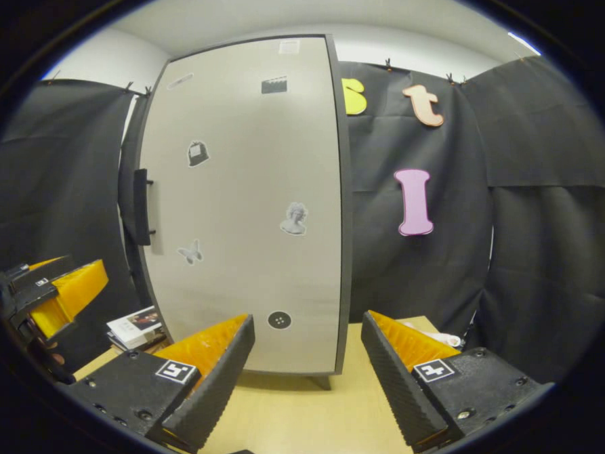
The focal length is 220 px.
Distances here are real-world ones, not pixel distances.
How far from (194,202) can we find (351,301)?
77.4 cm

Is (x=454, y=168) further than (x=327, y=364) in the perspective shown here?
Yes

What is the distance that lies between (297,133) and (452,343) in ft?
2.19

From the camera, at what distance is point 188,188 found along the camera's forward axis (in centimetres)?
28.3

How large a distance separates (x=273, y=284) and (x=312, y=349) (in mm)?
158

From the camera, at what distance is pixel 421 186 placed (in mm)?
777

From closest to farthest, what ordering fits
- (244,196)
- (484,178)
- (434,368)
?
(434,368)
(244,196)
(484,178)

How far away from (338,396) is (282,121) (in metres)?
0.65

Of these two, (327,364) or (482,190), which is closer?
(327,364)

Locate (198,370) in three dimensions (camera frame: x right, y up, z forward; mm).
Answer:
(-46, -71, 66)

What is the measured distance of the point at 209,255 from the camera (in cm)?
29.5

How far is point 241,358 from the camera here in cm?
10.8

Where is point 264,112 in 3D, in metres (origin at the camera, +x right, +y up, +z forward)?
(-0.054, 0.185, 0.267)

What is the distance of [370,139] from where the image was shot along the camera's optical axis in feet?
2.67

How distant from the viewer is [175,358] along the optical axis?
7.6 centimetres

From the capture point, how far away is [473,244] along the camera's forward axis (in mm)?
754

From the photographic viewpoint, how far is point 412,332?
0.10m
